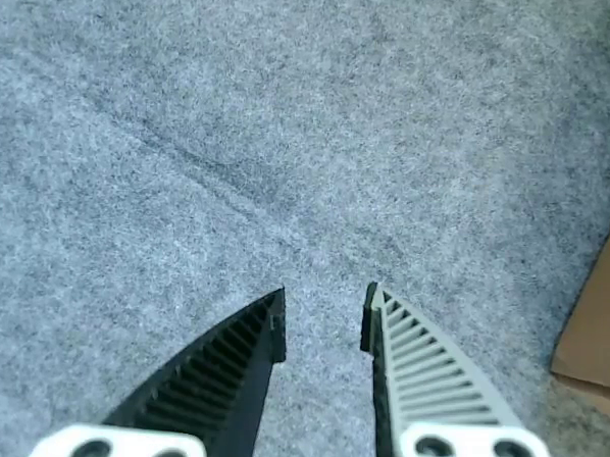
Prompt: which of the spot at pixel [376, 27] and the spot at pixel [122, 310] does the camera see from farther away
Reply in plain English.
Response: The more distant is the spot at pixel [376, 27].

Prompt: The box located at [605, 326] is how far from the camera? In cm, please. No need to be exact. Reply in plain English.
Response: It's about 15 centimeters away.

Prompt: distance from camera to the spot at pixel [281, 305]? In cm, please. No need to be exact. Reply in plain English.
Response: Close to 12 centimeters.

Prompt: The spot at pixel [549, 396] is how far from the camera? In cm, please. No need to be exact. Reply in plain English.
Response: About 16 centimeters.

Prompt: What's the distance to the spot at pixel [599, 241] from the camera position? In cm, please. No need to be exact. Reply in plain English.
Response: Roughly 17 centimeters from the viewpoint.

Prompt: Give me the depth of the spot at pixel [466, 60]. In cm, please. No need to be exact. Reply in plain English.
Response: That's 18 centimeters.

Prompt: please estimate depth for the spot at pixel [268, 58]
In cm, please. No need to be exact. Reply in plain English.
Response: Close to 17 centimeters.

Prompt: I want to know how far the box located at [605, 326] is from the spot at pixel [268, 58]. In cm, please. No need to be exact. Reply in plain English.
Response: roughly 15 centimeters

